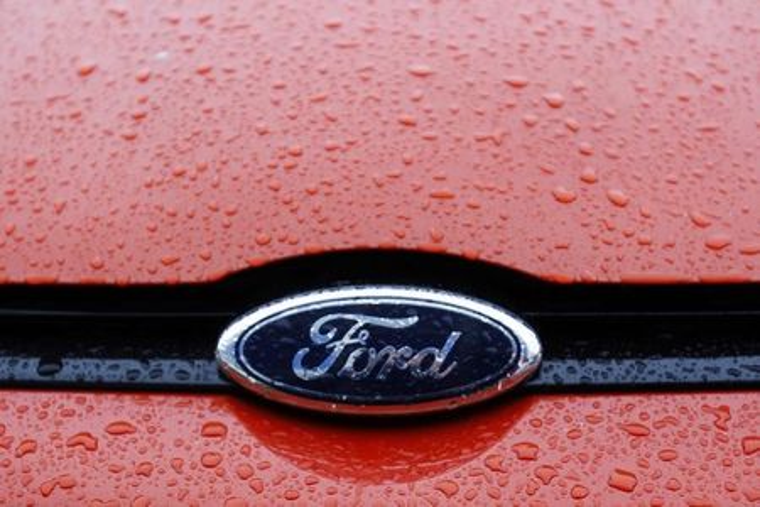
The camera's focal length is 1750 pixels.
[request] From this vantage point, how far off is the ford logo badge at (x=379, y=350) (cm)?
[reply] Around 65.5 centimetres.
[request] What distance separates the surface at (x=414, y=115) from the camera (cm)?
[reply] 68.2 centimetres or so.
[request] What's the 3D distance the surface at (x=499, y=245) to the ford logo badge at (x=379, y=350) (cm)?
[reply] I get 6.0 centimetres.
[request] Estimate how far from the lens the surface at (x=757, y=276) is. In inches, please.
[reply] Maybe 26.0 inches.
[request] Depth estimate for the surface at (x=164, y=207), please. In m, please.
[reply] Depth: 0.673 metres.
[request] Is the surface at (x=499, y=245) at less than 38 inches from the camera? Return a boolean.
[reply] True
